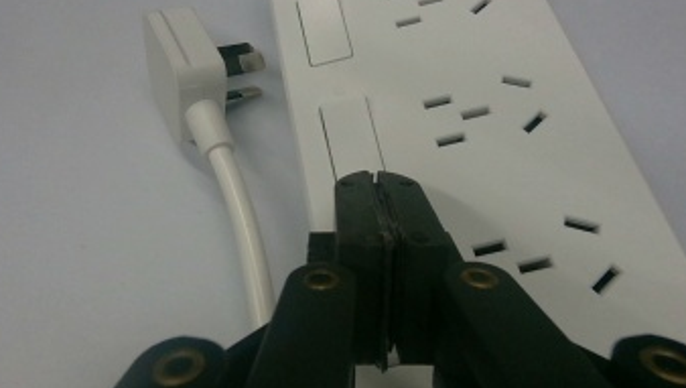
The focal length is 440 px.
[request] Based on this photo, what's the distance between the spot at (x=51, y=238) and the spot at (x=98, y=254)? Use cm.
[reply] 2.0
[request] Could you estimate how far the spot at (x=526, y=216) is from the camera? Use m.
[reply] 0.110
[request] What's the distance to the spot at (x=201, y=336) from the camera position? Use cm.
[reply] 13.3
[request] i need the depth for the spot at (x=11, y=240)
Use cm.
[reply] 15.4
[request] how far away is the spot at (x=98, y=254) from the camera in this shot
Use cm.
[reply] 14.8
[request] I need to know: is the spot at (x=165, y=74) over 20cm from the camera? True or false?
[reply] false
